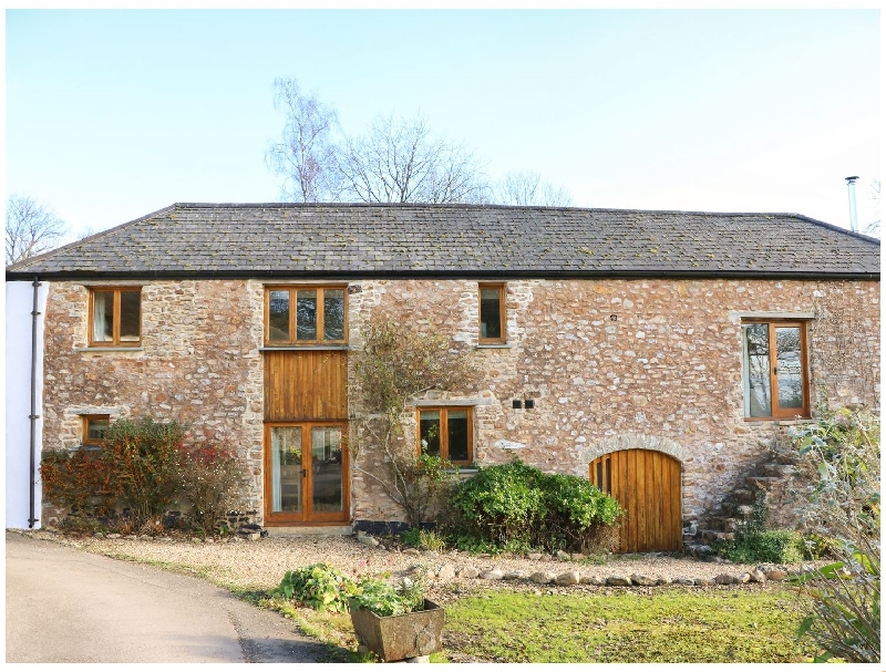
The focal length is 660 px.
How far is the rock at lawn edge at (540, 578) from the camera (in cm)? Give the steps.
Opposite edges: (529, 577), (555, 579)
Real size ≈ 33.2 cm
Size in the image = √((555 - 529)² + (579 - 577)²) = 26 px
Distance from the camera = focal length × real size / size in the image = 660 × 33.2 / 26 = 842.8 cm
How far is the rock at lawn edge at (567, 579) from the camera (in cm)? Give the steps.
Opposite edges: (554, 581), (580, 577)
Real size ≈ 33.2 cm
Size in the image = √((580 - 554)² + (581 - 577)²) = 26 px
Distance from the camera = focal length × real size / size in the image = 660 × 33.2 / 26 = 842.8 cm
